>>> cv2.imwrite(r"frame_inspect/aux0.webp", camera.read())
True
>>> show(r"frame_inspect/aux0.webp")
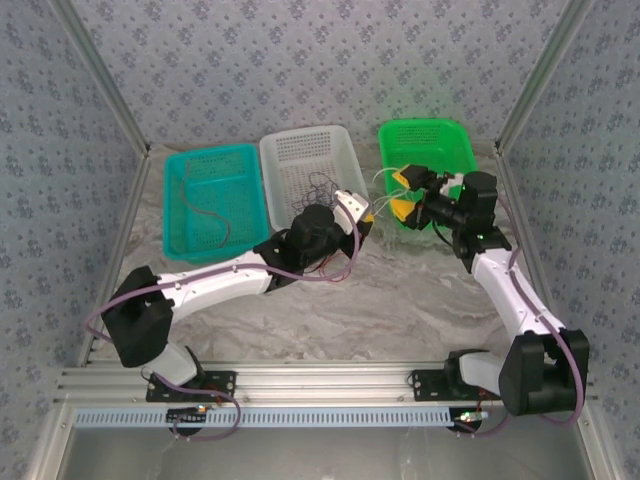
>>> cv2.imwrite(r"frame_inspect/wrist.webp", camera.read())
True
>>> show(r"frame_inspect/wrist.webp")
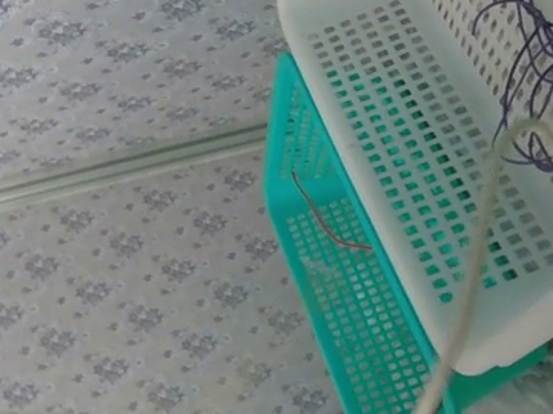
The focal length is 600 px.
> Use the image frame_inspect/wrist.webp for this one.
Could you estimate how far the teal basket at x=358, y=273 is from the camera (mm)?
690 millimetres
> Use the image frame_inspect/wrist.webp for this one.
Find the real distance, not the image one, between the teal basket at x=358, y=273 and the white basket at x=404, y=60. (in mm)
281 millimetres
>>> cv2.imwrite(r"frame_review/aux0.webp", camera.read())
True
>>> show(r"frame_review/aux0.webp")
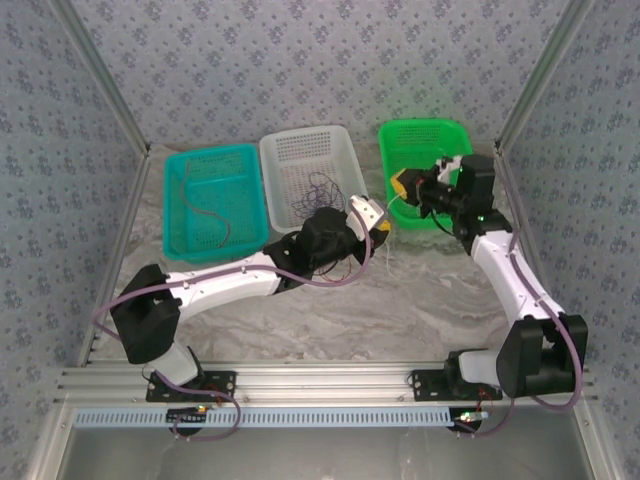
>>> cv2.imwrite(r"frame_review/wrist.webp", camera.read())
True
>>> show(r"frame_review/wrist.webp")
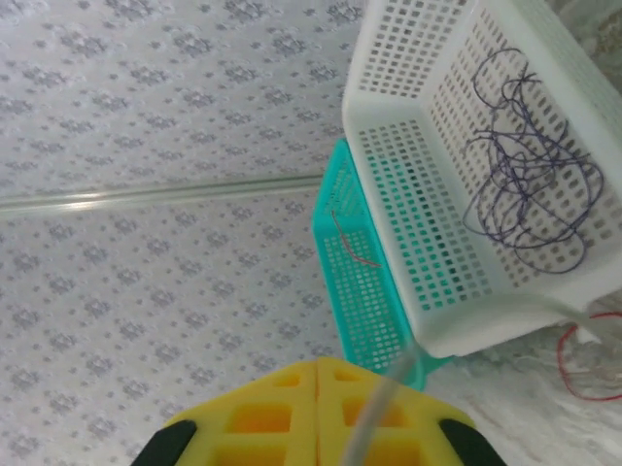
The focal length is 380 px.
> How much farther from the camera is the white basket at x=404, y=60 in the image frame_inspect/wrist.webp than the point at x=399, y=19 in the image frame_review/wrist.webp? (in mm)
78 millimetres
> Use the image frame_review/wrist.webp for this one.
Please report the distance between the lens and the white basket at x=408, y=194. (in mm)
460 millimetres
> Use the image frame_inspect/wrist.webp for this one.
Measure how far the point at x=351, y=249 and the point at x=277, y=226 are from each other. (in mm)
92 millimetres
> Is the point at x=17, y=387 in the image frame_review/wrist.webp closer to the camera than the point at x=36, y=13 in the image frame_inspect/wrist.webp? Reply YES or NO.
NO
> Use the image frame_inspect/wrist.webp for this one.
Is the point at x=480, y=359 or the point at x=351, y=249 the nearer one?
The point at x=480, y=359
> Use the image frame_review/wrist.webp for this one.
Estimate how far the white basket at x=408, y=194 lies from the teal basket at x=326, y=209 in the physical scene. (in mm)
258 millimetres
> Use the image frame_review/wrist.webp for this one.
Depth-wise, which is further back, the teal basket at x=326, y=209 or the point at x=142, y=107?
The teal basket at x=326, y=209
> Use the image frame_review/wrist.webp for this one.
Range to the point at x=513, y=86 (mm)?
355 millimetres
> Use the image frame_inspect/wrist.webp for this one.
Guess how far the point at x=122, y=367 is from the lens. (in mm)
818 millimetres
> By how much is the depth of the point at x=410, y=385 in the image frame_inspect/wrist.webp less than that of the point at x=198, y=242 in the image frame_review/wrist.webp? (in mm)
237 millimetres
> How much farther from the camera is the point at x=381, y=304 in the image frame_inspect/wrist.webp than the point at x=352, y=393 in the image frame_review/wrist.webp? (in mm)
599 millimetres
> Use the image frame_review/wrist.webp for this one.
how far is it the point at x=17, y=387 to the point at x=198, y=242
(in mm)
434 millimetres
